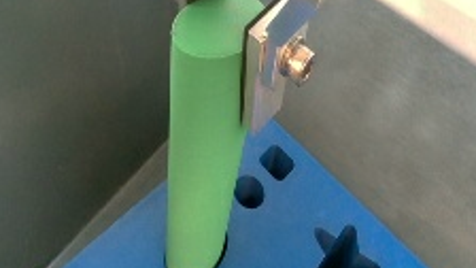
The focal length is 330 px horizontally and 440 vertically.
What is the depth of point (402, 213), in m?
0.268
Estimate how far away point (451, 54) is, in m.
0.258
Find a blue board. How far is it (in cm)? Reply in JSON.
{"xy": [298, 245], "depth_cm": 21.9}
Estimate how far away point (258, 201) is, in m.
0.251
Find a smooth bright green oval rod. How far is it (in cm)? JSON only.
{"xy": [207, 130], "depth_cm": 13.1}
